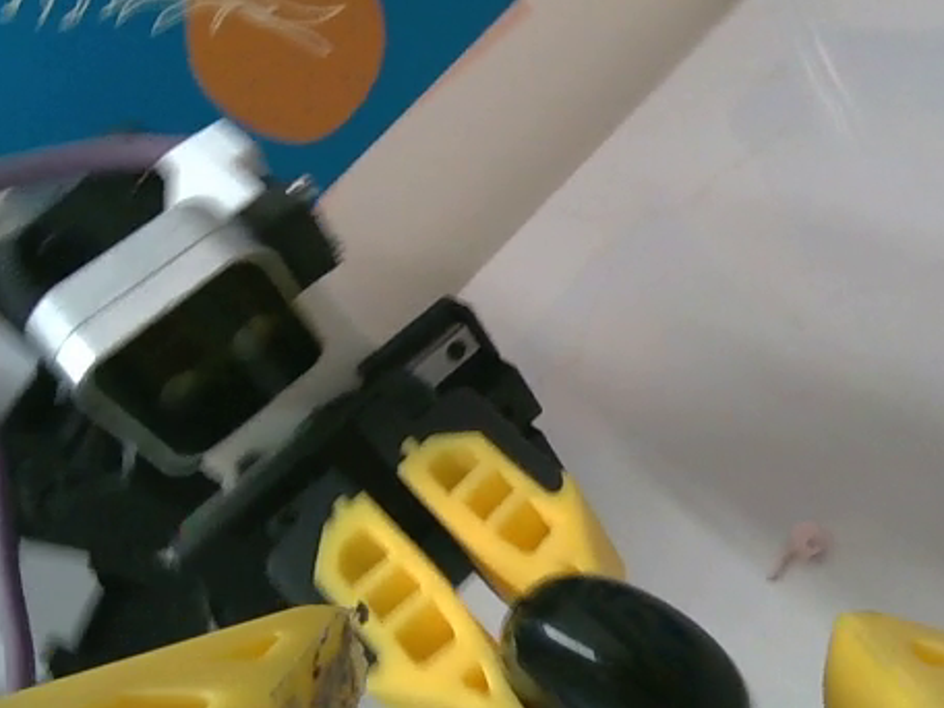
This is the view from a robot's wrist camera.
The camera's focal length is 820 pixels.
1. When adding a border on one side to centre the pale pink earbud located at (808, 547), which side is left without a border, right or left?
[A] left [B] right
A
2. If you swept your gaze across the photo from one side edge to the other, which edge, left or right, should you start from to reach the pale pink earbud located at (808, 547) as late as possible?
[A] right [B] left
B
